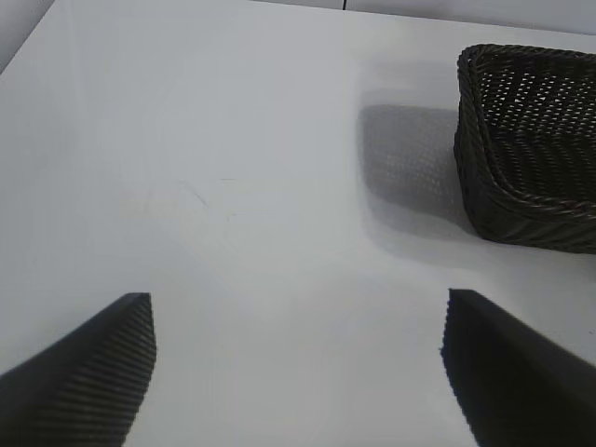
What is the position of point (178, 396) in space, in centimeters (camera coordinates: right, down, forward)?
(-8.6, 12.7, 33.3)

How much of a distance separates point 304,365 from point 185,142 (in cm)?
25.5

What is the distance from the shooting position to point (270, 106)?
53.3cm

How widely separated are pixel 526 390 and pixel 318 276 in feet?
1.04

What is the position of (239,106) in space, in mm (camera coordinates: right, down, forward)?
(-70, -115, 528)

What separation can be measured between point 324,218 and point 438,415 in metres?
0.19

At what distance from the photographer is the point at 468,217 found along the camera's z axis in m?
0.45

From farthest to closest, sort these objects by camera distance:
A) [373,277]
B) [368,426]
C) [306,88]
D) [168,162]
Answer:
[306,88] > [168,162] > [373,277] > [368,426]

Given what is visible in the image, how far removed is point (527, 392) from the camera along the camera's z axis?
3.48 inches

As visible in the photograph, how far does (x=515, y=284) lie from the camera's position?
418 mm

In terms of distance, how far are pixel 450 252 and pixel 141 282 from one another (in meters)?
0.27

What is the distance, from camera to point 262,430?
1.064 feet

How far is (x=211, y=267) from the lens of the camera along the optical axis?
1.306ft

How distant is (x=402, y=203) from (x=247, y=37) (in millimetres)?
307

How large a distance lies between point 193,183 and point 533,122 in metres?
0.35

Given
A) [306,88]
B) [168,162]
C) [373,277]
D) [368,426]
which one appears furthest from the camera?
[306,88]

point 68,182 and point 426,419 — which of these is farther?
point 68,182

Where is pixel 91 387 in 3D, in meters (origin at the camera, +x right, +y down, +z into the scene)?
(-0.038, 0.032, 0.087)

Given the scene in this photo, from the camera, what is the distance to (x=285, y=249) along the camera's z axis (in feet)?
1.37

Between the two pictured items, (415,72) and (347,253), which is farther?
(415,72)

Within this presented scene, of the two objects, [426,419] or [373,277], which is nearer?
[426,419]

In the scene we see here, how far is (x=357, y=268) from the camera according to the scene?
412 millimetres

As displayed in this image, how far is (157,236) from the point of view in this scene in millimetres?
413
